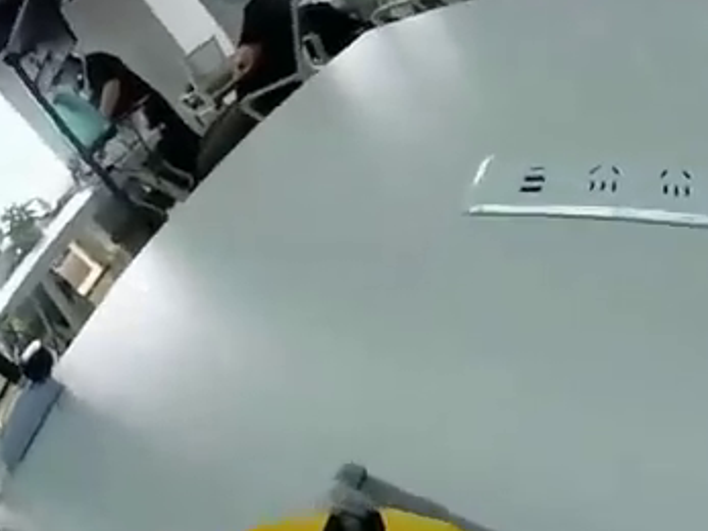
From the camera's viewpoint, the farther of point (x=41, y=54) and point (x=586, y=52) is point (x=41, y=54).
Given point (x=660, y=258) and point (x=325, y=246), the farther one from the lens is point (x=325, y=246).
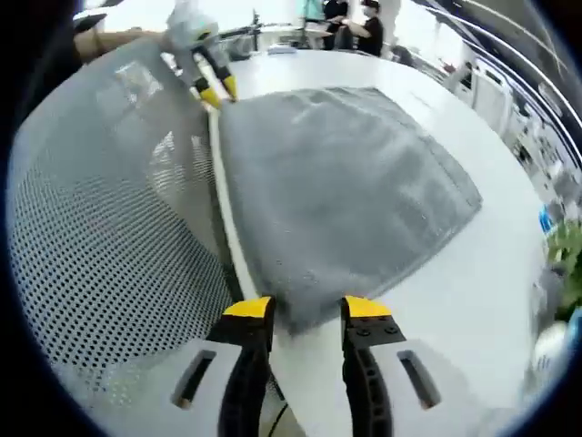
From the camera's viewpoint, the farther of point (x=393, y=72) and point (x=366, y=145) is point (x=393, y=72).
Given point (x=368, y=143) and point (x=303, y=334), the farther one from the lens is point (x=368, y=143).
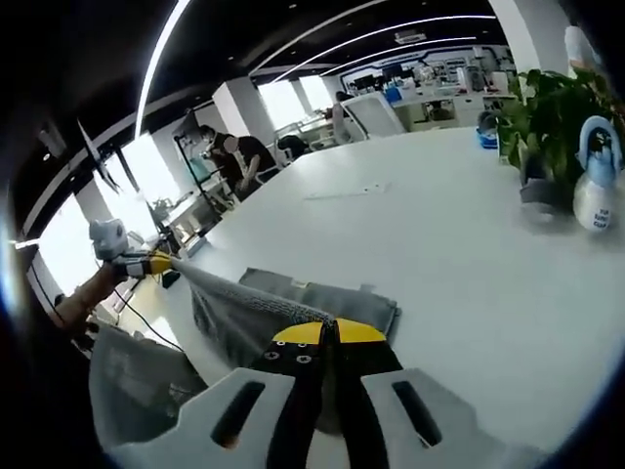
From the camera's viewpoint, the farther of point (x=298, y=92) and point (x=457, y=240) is point (x=298, y=92).
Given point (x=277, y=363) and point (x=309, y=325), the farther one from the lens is point (x=309, y=325).
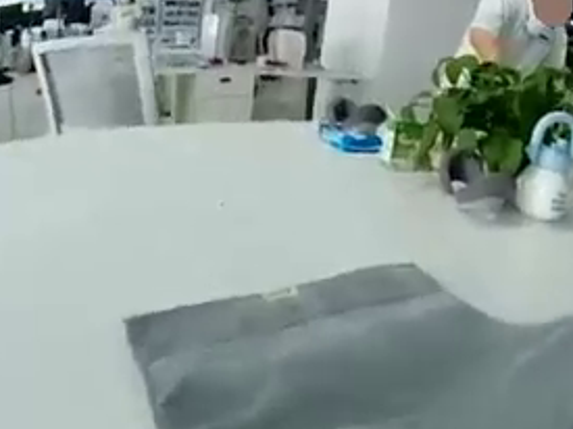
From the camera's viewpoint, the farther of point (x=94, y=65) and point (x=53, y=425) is point (x=94, y=65).
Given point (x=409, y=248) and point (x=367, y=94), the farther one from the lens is point (x=367, y=94).
